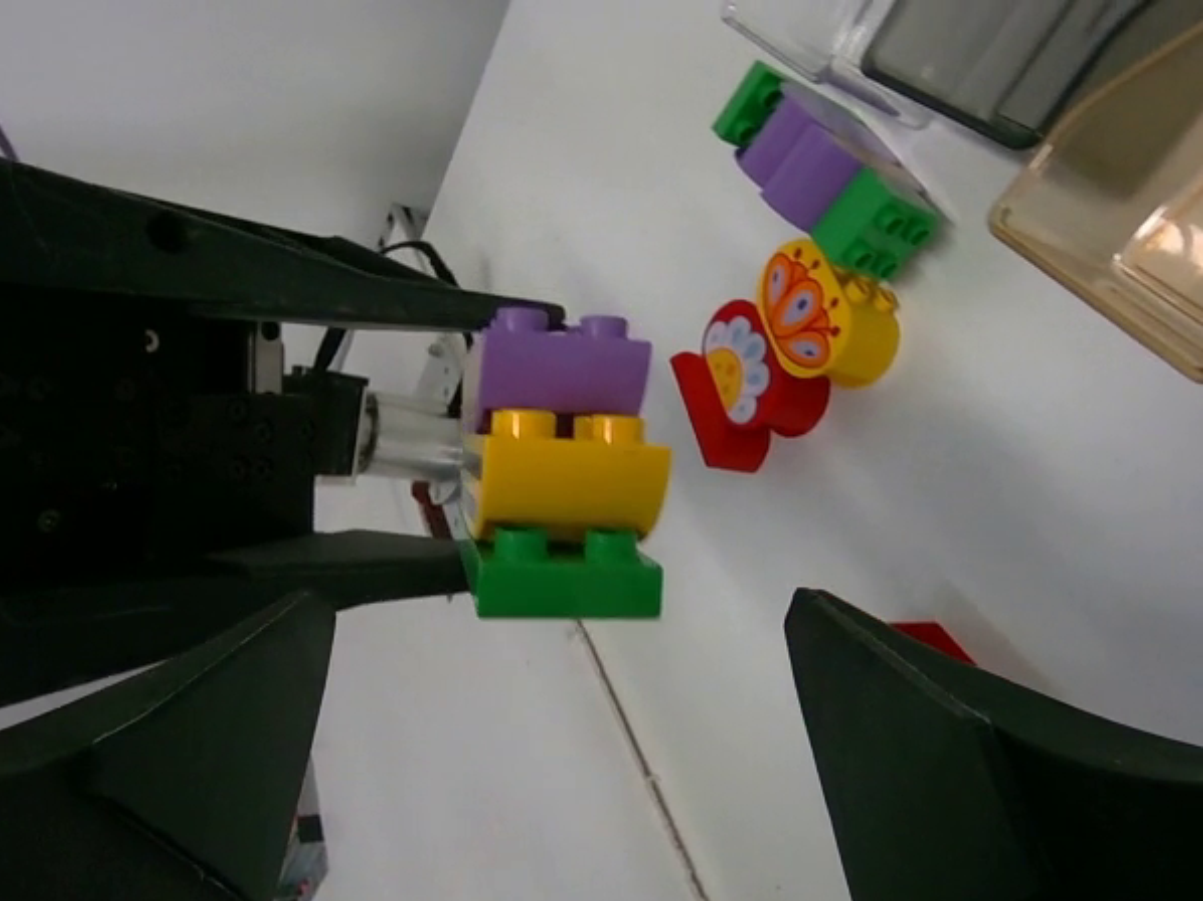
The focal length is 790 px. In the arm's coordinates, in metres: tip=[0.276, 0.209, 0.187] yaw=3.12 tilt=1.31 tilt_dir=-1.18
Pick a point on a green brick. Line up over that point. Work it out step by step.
Green brick: pixel (526, 574)
Where the gripper would land: (1067, 633)
Gap right in the image ≈ 0.014 m, after correcting for the viewing angle (in raw pixels, the point is left of the landing spot)
Gap up in the image ≈ 0.003 m
Image right, in the arm's axes = (cos(yaw), sin(yaw)) = (cos(3.12), sin(3.12)) = (-1.000, 0.022)
Image up, in the arm's axes = (-sin(yaw), cos(yaw)) = (-0.022, -1.000)
Move = gap right · image right + gap up · image up = 0.014 · (-1.000, 0.022) + 0.003 · (-0.022, -1.000) = (-0.014, -0.003) m
New position = tip + move = (0.276, 0.209) + (-0.014, -0.003) = (0.262, 0.206) m
Distance to move = √((-0.014)² + (-0.003)²) = 0.014 m
Lined up before moving (within 0.02 m)? 0.014 < 0.02, so yes
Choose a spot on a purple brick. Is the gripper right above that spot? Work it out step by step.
Purple brick: pixel (584, 371)
Where the gripper would land: (1067, 633)
Gap right in the image ≈ 0.012 m, after correcting for the viewing angle (in raw pixels, the point is left of the landing spot)
Gap up in the image ≈ 0.042 m
Image right, in the arm's axes = (cos(yaw), sin(yaw)) = (cos(3.12), sin(3.12)) = (-1.000, 0.022)
Image up, in the arm's axes = (-sin(yaw), cos(yaw)) = (-0.022, -1.000)
Move = gap right · image right + gap up · image up = 0.012 · (-1.000, 0.022) + 0.042 · (-0.022, -1.000) = (-0.013, -0.042) m
New position = tip + move = (0.276, 0.209) + (-0.013, -0.042) = (0.263, 0.167) m
Distance to move = √((-0.013)² + (-0.042)²) = 0.044 m
Lined up (within 0.02 m)? 0.044 ≥ 0.02, so no
